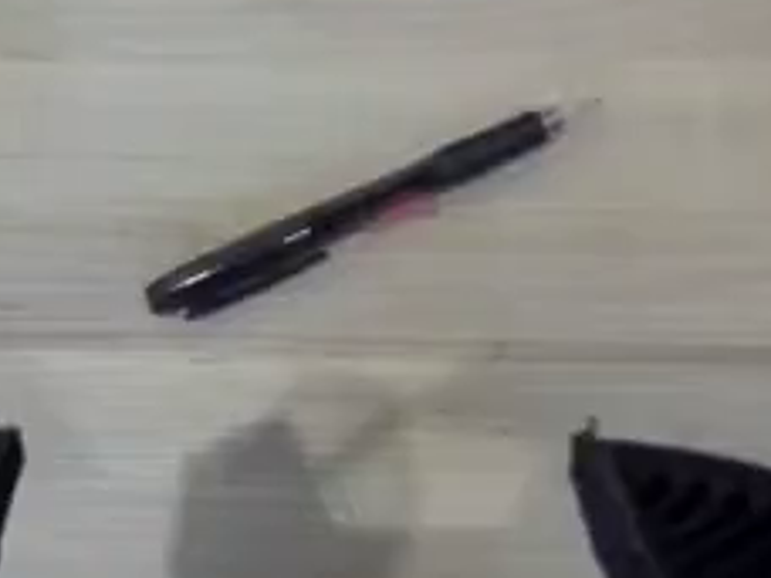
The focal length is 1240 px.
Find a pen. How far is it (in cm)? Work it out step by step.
Position in the image: (353, 214)
Endpoints: (154, 309), (567, 116)
Size in the image = sqrt((567 - 154)^2 + (309 - 116)^2) = 456 px
Physical size: about 13.5 cm
Distance = focal length * physical size / size in the image = 1240 * 13.5 / 456 = 36.7 cm
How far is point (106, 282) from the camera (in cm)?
38.0
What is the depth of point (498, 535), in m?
0.364
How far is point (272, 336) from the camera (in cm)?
37.4
